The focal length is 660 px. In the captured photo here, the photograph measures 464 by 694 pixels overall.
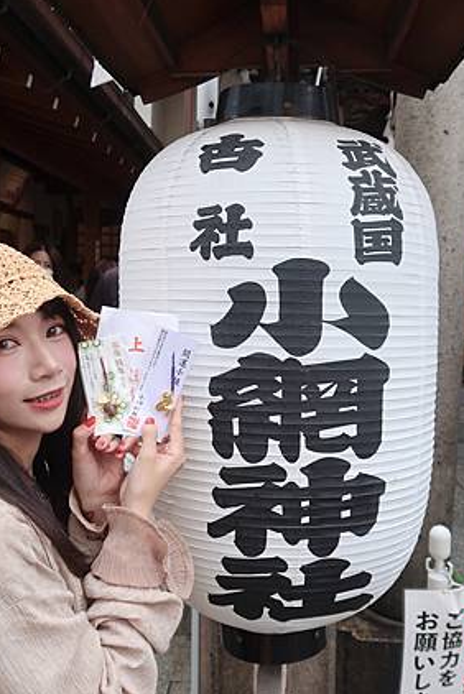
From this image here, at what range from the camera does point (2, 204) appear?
7.85 m

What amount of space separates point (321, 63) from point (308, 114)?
0.39 meters

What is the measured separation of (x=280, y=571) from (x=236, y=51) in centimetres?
164

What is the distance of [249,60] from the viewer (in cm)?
217

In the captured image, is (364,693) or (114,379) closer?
(114,379)

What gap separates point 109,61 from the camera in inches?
85.5

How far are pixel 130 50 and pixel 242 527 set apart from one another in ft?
5.10

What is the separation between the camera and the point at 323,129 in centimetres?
179

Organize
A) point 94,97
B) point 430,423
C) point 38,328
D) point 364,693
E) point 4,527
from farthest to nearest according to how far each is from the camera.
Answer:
1. point 94,97
2. point 364,693
3. point 430,423
4. point 38,328
5. point 4,527

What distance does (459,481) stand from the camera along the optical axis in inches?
294

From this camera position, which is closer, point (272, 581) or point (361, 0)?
point (272, 581)

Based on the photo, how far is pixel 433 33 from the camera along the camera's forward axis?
2027 mm

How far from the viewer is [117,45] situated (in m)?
2.11

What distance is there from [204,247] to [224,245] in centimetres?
6

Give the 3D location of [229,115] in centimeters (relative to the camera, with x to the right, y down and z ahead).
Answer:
(-1, -68, 193)

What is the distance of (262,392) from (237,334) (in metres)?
0.15

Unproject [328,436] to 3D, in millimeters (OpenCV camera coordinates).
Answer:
(239, 222, 1647)

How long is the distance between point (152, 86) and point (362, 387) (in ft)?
4.56

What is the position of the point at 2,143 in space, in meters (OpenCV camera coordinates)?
(-2.48, -2.20, 7.08)

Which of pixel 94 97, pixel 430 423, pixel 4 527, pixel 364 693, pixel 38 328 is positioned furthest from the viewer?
pixel 94 97

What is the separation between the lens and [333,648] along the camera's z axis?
9.41 feet

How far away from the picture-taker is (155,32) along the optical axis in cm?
207
